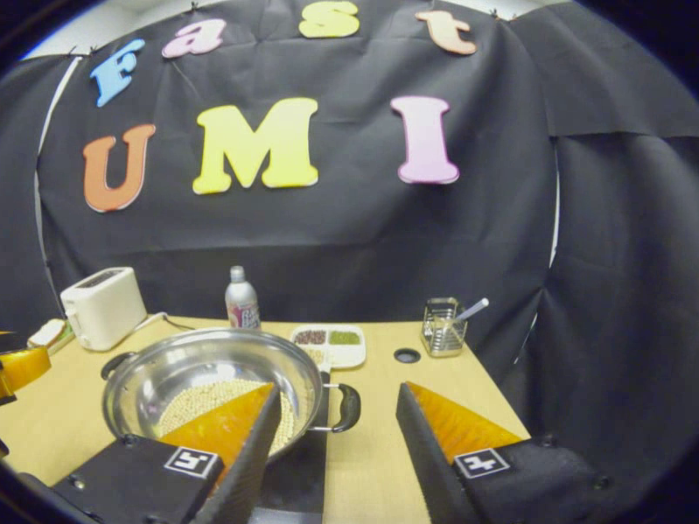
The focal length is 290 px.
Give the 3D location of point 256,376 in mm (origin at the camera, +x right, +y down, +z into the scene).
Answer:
(-129, 181, 350)

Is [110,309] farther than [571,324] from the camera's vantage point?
No

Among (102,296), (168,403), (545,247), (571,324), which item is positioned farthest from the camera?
(545,247)

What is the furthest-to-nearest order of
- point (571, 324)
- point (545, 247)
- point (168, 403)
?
1. point (545, 247)
2. point (571, 324)
3. point (168, 403)

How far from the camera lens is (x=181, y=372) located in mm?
326

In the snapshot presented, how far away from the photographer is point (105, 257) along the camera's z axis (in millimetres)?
664

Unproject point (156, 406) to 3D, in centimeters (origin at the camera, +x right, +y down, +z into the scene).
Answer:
(-25.3, 21.1, 25.7)

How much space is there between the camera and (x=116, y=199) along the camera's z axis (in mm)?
637

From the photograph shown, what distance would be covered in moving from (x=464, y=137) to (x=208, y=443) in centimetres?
83.2

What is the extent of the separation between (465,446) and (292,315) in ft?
2.508

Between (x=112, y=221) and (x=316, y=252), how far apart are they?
0.677 metres

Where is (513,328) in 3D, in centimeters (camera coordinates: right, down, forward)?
(54.8, 23.8, 79.5)

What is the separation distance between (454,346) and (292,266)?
47.8 centimetres

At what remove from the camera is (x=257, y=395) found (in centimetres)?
11.7

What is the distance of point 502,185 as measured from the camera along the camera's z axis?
68.7cm

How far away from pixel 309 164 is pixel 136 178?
0.539 m

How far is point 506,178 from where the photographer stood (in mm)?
681

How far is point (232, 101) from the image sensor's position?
641 mm

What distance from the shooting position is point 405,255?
0.750m

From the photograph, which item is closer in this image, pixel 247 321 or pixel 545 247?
pixel 247 321

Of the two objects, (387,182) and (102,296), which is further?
(387,182)

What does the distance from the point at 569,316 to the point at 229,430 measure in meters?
0.884

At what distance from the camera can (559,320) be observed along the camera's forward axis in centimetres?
66.3
